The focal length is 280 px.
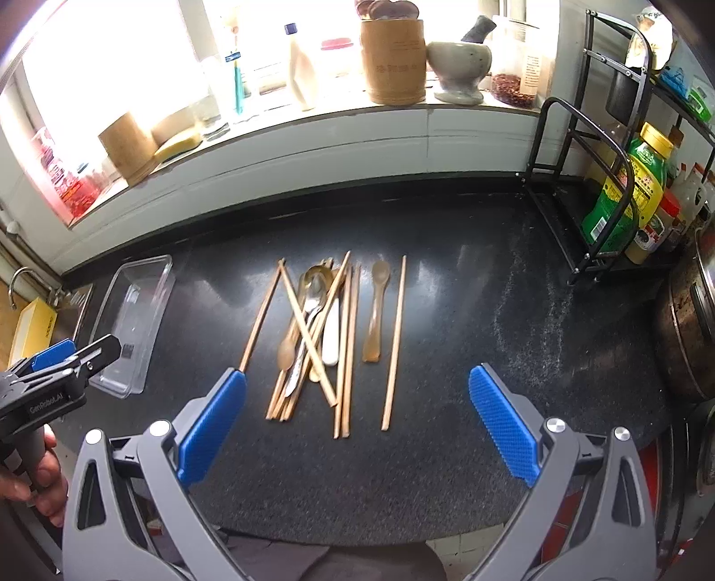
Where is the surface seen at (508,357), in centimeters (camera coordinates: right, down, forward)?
(18.6, 8.0, 29.9)

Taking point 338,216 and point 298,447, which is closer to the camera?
point 298,447

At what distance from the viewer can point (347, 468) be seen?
0.850 ft

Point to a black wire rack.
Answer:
(577,179)

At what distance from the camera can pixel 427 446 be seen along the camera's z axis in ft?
0.859

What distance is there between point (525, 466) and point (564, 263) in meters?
0.426

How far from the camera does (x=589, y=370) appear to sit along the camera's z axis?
0.265m

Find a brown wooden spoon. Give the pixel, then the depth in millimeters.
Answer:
(378, 309), 353 millimeters

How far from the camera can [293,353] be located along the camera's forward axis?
12.79 inches

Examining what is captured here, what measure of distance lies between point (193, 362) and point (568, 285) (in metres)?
0.585

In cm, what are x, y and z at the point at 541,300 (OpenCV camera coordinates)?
(26.1, 0.9, 33.1)

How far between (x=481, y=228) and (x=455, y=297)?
0.472 ft

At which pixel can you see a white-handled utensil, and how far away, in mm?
(332,335), 334 mm

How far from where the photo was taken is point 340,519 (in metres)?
0.227

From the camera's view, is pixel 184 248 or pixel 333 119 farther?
pixel 184 248

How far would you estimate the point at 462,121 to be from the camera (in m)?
0.347

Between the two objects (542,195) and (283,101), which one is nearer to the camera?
(283,101)

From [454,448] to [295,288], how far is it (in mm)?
301

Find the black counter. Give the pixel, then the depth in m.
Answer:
(447, 277), 0.370 m

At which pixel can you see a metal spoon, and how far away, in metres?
[313,291], 0.356 metres

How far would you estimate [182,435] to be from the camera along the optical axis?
0.202ft

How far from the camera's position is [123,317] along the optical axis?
16.19 inches

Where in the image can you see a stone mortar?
[460,63]
